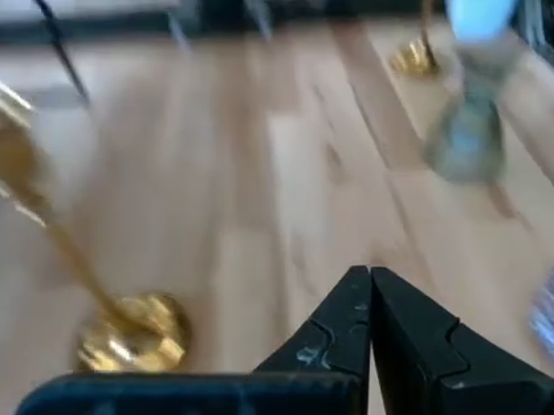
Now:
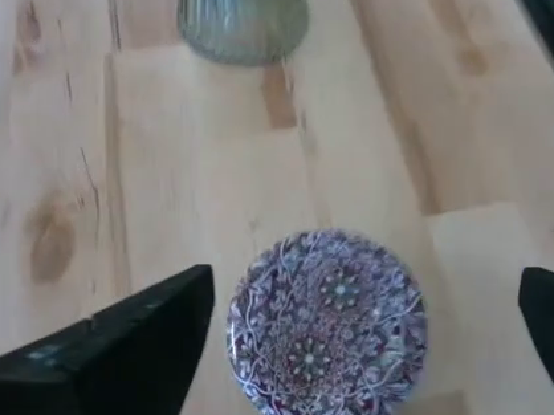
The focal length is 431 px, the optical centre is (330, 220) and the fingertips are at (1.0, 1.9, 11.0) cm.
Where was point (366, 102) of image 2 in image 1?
out of view
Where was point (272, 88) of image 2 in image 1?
[495, 196]
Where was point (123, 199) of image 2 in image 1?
[424, 258]
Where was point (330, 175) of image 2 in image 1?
[549, 245]
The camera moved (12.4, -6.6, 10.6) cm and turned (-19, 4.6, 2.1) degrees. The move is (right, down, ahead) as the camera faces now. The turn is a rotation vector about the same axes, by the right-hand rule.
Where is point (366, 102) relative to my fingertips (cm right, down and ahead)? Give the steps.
In image 1: out of view, so can't triangulate
Depth by eye ≈ 20.4 cm
Right of the camera = (x − centre x) × depth / focal length = (366 − 330) × 20.4 / 431 = 1.7 cm
Down from the camera = (y − centre y) × depth / focal length = (102 − 220) × 20.4 / 431 = -5.6 cm
From the fingertips = (right, down, depth) − fingertips = (1.7, -5.6, 20.4) − (1.0, 1.9, 11.0) = (0.7, -7.5, 9.4) cm
Between the fingers? no
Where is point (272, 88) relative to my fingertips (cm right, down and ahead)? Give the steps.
In image 1: (495, 196)
Lens distortion: small
Corrected for the turn = (495, 196) rotated by (19, -4.6, -2.1) degrees = (464, 41)
Disparity in x = 464 − 272 = 192 px
Pixels from centre = 464 − 330 = 134 px
Depth = (focal length × move right − pixels from centre × move ahead) / disparity = (431 × 12.4 − 134 × 10.6) / 192 = (5344.4 − 1420.4) / 192 = 3924 / 192 = 20.4 cm
Right of the camera = (x − centre x) × depth / focal length = (272 − 330) × 20.4 / 431 = -2.7 cm
Down from the camera = (y − centre y) × depth / focal length = (88 − 220) × 20.4 / 431 = -6.2 cm
From the fingertips = (right, down, depth) − fingertips = (-2.7, -6.2, 20.4) − (1.0, 1.9, 11.0) = (-3.7, -8.1, 9.4) cm
Between the fingers? no
